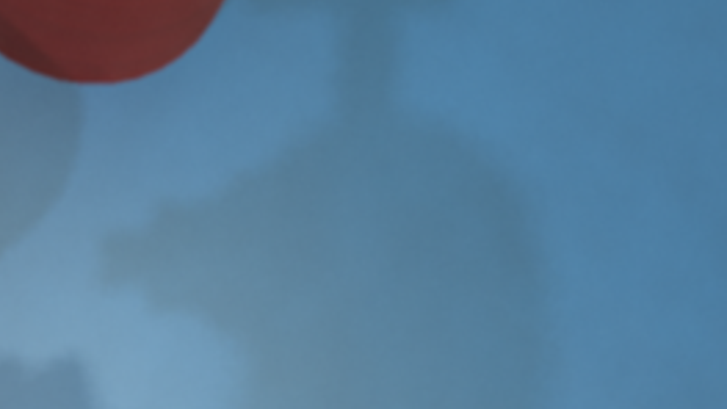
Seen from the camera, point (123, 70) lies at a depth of 22.7 centimeters.
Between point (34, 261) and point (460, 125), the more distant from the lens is point (460, 125).
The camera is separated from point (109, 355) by 22.1 centimeters.
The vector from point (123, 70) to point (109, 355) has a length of 7.0 centimeters.
